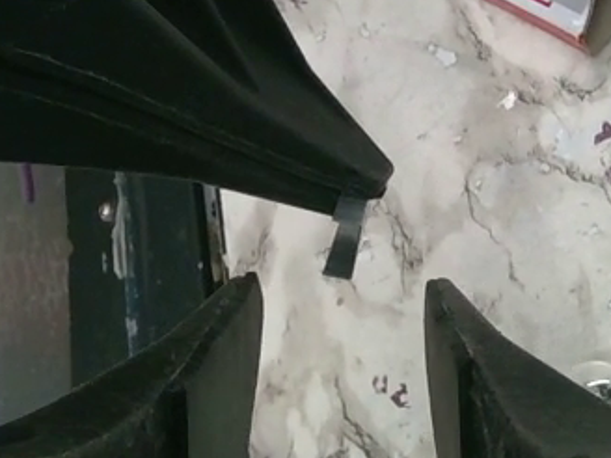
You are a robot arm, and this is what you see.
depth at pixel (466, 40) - 320 mm
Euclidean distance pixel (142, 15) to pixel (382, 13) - 268 mm
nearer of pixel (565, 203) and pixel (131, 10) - Pixel (131, 10)
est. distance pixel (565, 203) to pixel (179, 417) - 221 mm
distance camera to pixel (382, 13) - 357 mm
